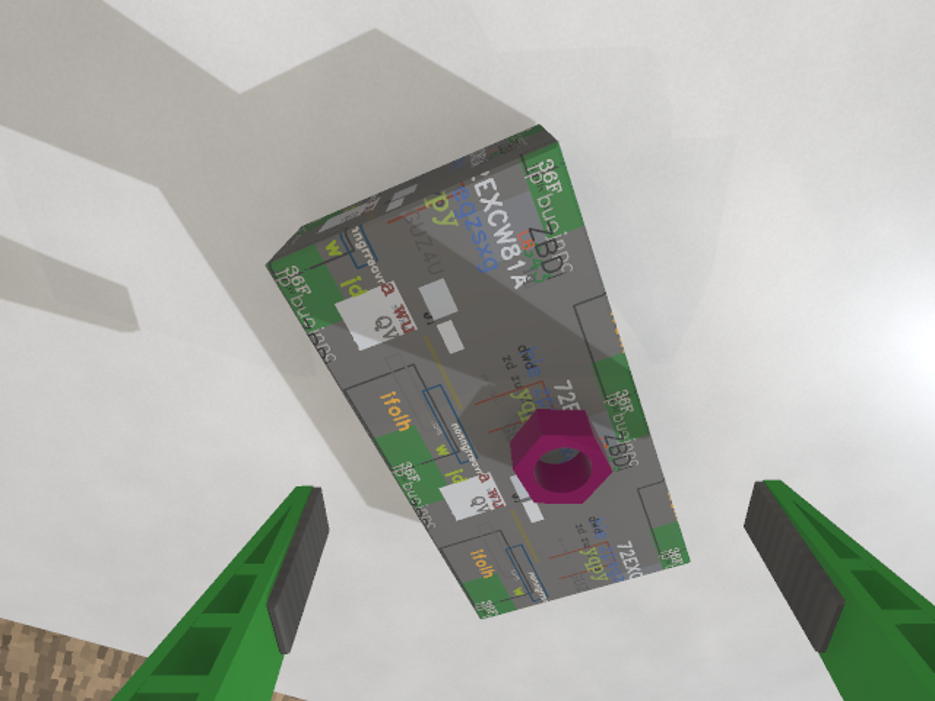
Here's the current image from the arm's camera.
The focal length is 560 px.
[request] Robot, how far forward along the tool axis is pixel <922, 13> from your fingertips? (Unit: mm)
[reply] Pixel <922, 13>: 47 mm.
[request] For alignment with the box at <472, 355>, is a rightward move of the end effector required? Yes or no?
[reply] no
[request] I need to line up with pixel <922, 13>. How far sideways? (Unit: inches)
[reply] Looks like 3.2 in to the right.
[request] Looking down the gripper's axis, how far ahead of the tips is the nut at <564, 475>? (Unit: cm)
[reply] 1.2 cm ahead.
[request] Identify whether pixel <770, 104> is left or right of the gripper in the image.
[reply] I'd say right.
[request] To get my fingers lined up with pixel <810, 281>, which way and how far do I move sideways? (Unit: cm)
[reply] Just about 7.4 cm to the right.
